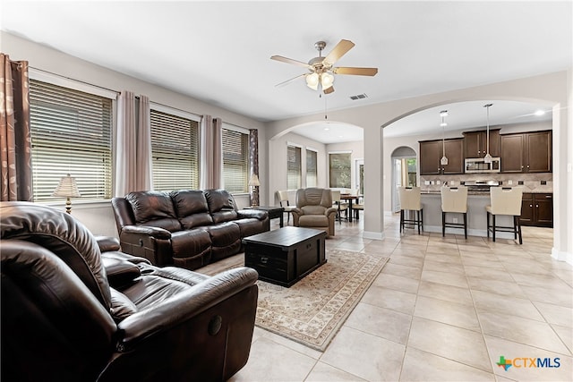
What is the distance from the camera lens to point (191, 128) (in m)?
4.77

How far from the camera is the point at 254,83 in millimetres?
4074

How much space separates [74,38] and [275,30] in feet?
7.29

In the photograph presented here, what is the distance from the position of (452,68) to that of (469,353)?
11.6 feet

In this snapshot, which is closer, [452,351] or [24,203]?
[24,203]

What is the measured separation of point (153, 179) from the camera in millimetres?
4129

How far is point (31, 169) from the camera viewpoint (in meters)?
2.73

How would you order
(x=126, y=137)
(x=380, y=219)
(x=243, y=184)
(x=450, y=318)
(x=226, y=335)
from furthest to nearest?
(x=243, y=184) → (x=380, y=219) → (x=126, y=137) → (x=450, y=318) → (x=226, y=335)

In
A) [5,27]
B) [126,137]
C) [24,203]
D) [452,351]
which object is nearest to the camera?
[24,203]

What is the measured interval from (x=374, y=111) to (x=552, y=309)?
3.94m

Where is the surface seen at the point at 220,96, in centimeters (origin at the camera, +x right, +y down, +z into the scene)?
(-121, -175, 464)

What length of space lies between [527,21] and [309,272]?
3484 mm

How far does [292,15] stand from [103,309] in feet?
8.75

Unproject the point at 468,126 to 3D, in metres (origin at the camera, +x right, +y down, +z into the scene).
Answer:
(5.14, -1.82, 7.10)

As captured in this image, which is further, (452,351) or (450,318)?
(450,318)

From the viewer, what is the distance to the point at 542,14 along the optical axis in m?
2.40

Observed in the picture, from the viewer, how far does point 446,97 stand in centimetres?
440

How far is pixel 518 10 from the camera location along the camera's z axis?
91.8 inches

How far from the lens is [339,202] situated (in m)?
7.09

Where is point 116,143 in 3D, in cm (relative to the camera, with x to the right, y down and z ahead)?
(-239, -67, 354)

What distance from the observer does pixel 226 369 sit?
1354 mm

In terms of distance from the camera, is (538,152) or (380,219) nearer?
(380,219)

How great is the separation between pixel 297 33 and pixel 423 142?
21.5 feet
